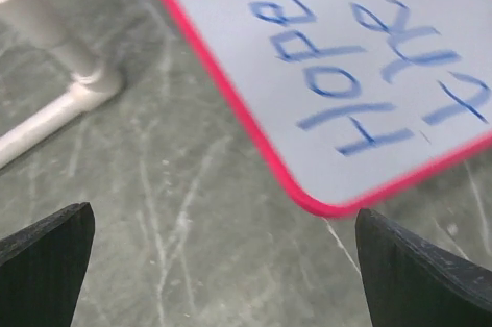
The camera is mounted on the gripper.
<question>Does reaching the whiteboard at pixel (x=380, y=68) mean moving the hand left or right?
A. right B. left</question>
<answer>A</answer>
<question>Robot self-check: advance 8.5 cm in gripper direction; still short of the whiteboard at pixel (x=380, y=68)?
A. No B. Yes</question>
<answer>B</answer>
